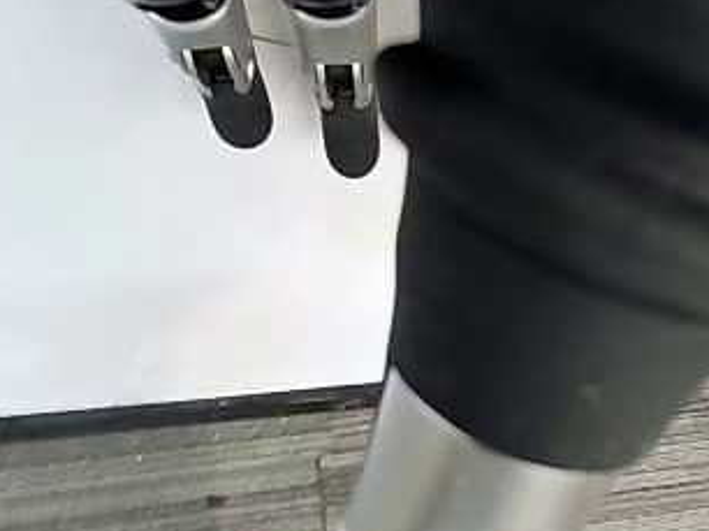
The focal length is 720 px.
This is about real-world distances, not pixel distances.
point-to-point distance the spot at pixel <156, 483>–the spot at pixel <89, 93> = 38 cm
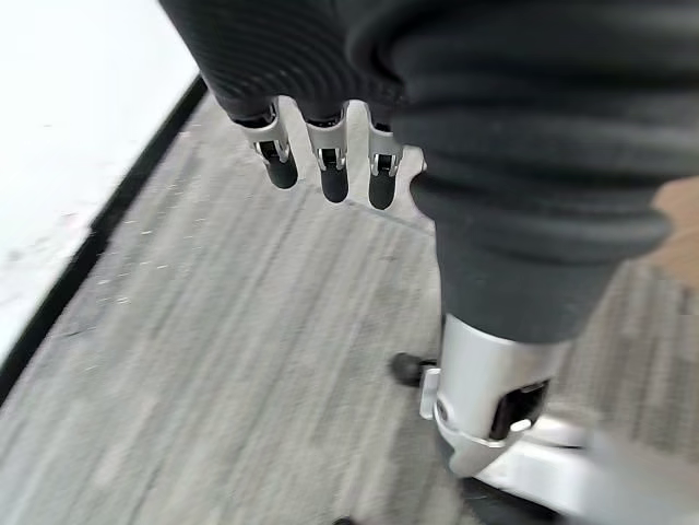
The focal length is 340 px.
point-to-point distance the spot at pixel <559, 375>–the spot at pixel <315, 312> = 43 cm
